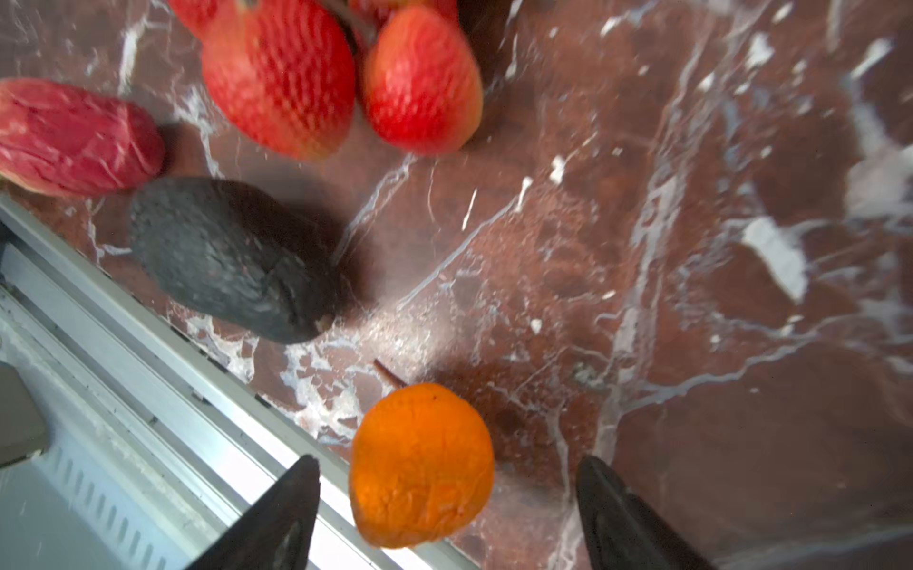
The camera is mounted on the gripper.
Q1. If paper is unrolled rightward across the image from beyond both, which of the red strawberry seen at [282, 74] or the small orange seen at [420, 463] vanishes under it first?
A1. The red strawberry.

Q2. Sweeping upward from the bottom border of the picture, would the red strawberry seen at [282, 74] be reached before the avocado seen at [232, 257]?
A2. No.

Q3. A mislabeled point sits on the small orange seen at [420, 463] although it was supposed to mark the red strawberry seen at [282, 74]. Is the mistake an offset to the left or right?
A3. Right.

